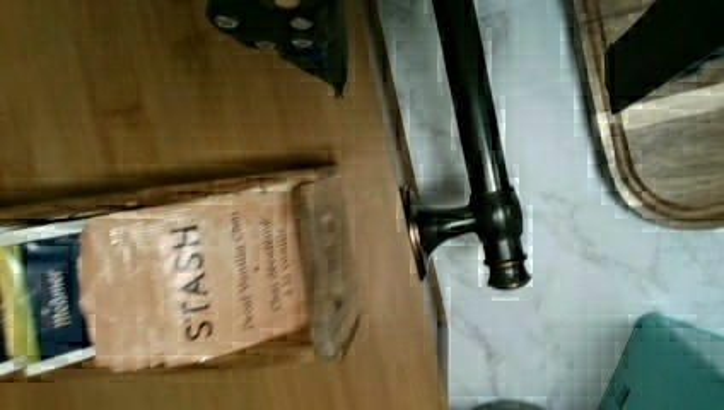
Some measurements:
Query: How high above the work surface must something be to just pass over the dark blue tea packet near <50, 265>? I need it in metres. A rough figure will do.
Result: 0.19
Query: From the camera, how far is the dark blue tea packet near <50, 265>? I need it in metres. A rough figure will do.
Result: 0.22
